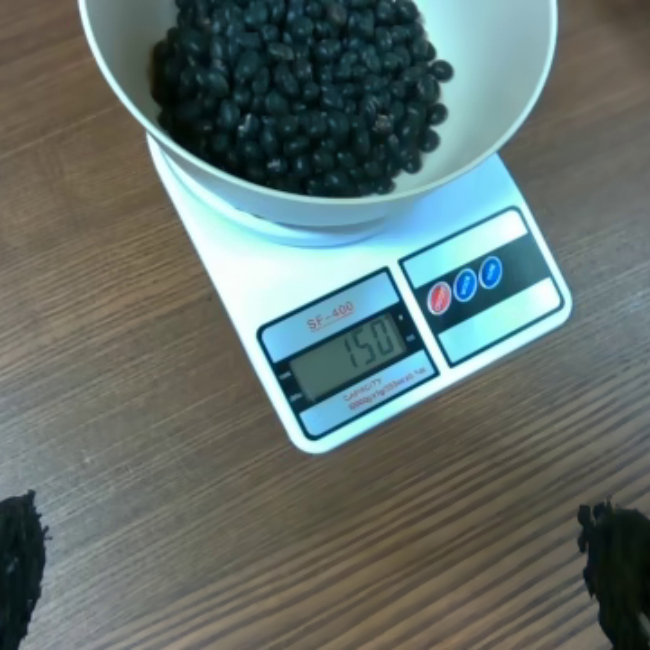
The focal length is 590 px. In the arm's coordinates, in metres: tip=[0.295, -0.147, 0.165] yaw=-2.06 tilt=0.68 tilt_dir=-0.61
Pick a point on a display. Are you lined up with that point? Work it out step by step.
Display: pixel (369, 343)
Where the gripper would land, going straight down: (290, 483)
Error right in the picture ≈ 0.034 m
Error up in the picture ≈ 0.062 m
Picture right, in the arm's axes = (cos(yaw), sin(yaw)) = (cos(-2.06), sin(-2.06)) = (-0.470, -0.883)
Picture up, in the arm's axes = (-sin(yaw), cos(yaw)) = (0.883, -0.470)
Move = error right × picture right + error up × picture up = 0.034 × (-0.470, -0.883) + 0.062 × (0.883, -0.470) = (0.039, -0.059) m
New position = tip + move = (0.295, -0.147) + (0.039, -0.059) = (0.334, -0.206) m
Length of the move = √(0.039² + (-0.059)²) = 0.071 m
Lined up (within 0.02 m)? 0.071 ≥ 0.02, so no
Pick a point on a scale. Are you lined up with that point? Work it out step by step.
Scale: pixel (376, 307)
Where the gripper would land, going straight down: (290, 483)
Error right in the picture ≈ 0.037 m
Error up in the picture ≈ 0.079 m
Picture right, in the arm's axes = (cos(yaw), sin(yaw)) = (cos(-2.06), sin(-2.06)) = (-0.470, -0.883)
Picture up, in the arm's axes = (-sin(yaw), cos(yaw)) = (0.883, -0.470)
Move = error right × picture right + error up × picture up = 0.037 × (-0.470, -0.883) + 0.079 × (0.883, -0.470) = (0.052, -0.070) m
New position = tip + move = (0.295, -0.147) + (0.052, -0.070) = (0.347, -0.217) m
Length of the move = √(0.052² + (-0.070)²) = 0.087 m
Lined up (within 0.02 m)? 0.087 ≥ 0.02, so no
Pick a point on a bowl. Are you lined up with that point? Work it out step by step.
Bowl: pixel (493, 35)
Where the gripper would land, going straight down: (290, 483)
Error right in the picture ≈ 0.079 m
Error up in the picture ≈ 0.184 m
Picture right, in the arm's axes = (cos(yaw), sin(yaw)) = (cos(-2.06), sin(-2.06)) = (-0.470, -0.883)
Picture up, in the arm's axes = (-sin(yaw), cos(yaw)) = (0.883, -0.470)
Move = error right × picture right + error up × picture up = 0.079 × (-0.470, -0.883) + 0.184 × (0.883, -0.470) = (0.125, -0.156) m
New position = tip + move = (0.295, -0.147) + (0.125, -0.156) = (0.420, -0.303) m
Length of the move = √(0.125² + (-0.156)²) = 0.200 m
Lined up (within 0.02 m)? 0.200 ≥ 0.02, so no
